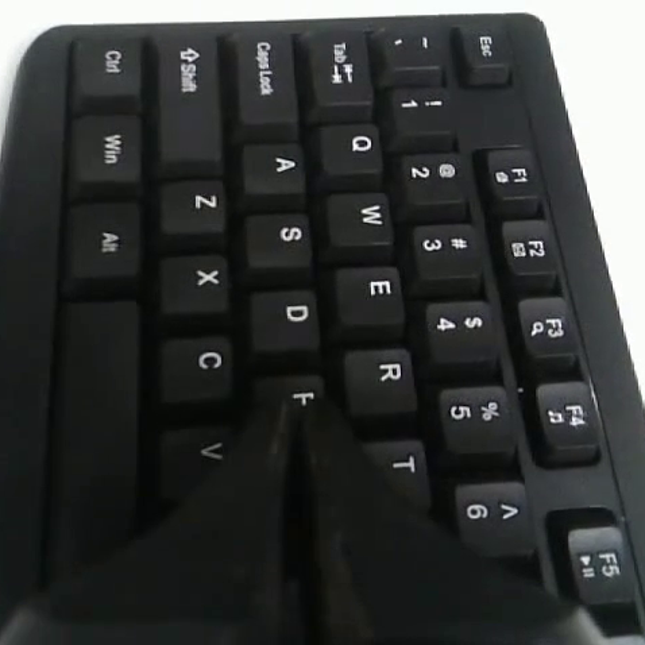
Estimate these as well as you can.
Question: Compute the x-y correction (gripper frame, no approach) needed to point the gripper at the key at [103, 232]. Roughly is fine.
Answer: 4 centimeters to the left, 4 centimeters up

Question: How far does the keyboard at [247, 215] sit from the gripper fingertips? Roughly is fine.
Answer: 6 centimeters

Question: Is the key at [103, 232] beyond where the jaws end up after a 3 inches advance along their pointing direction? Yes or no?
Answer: No

